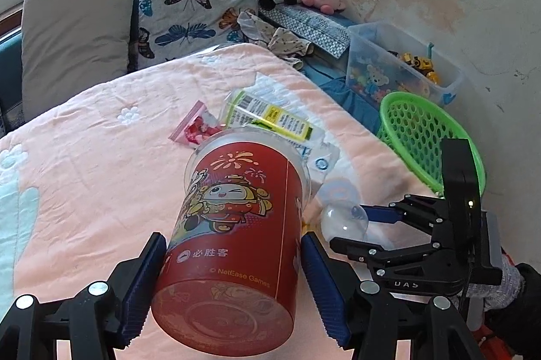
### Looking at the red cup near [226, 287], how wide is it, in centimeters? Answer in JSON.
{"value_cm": 5.3}

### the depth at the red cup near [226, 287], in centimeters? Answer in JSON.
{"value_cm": 8.2}

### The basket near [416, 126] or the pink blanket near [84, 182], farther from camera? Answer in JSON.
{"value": "basket"}

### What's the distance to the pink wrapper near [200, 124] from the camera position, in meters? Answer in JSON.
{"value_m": 0.368}

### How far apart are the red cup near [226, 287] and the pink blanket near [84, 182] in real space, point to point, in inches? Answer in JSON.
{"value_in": 13.2}

